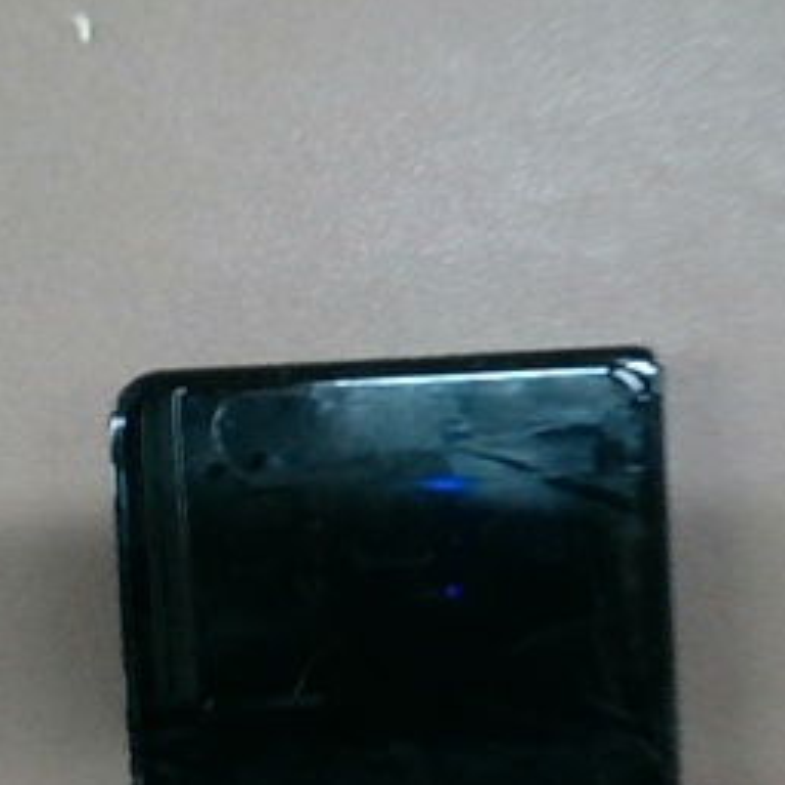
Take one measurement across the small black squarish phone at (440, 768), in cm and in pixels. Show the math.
Physical size ≈ 6.7 cm
Endpoints: (135, 782), (677, 758)
Apparent size = sqrt((677 - 135)^2 + (782 - 758)^2) = 543 px
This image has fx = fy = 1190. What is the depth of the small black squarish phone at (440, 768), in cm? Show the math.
Depth = focal length * physical size / apparent size = 1190 * 6.7 / 543 = 14.7 cm
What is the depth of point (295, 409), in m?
0.14
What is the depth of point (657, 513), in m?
0.15
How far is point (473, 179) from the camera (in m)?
0.16
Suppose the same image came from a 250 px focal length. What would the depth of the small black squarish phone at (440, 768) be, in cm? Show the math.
Depth = focal length * physical size / apparent size = 250 * 6.7 / 543 = 3.1 cm
